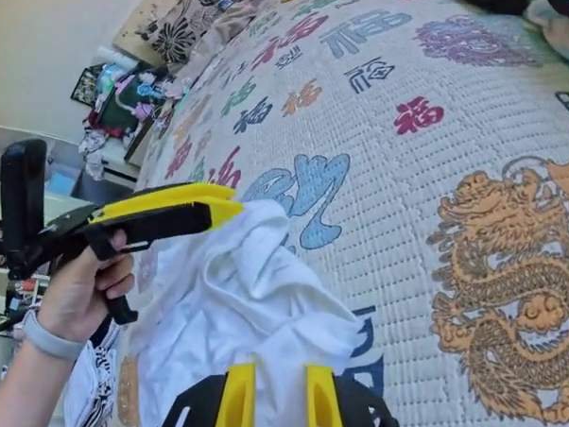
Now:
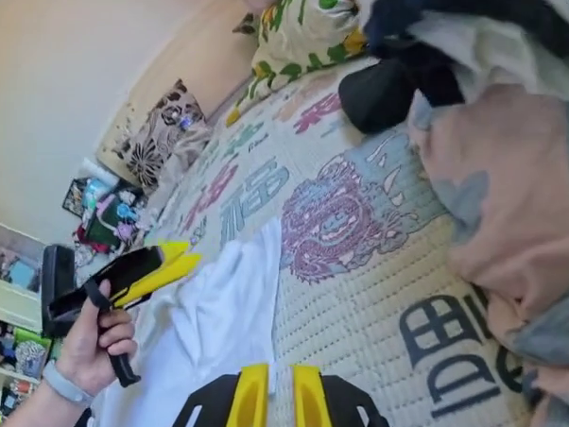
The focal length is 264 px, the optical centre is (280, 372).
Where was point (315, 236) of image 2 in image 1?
[460, 47]
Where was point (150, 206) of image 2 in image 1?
[182, 77]
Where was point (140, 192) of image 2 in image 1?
[163, 71]
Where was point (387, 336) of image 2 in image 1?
[547, 100]
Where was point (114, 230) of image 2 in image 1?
[132, 110]
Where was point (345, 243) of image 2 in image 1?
[491, 54]
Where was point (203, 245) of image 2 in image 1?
[301, 61]
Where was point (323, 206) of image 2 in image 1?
[460, 35]
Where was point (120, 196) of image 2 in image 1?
[140, 77]
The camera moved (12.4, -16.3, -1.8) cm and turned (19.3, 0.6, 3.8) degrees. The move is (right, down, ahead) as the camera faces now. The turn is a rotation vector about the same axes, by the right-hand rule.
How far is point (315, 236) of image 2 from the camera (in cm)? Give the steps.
In image 1: (460, 47)
Lens distortion: too large to triangulate
Depth ≈ 20.8 cm
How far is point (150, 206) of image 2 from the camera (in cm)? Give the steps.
In image 1: (182, 77)
Lens distortion: too large to triangulate
Depth ≈ 107.0 cm
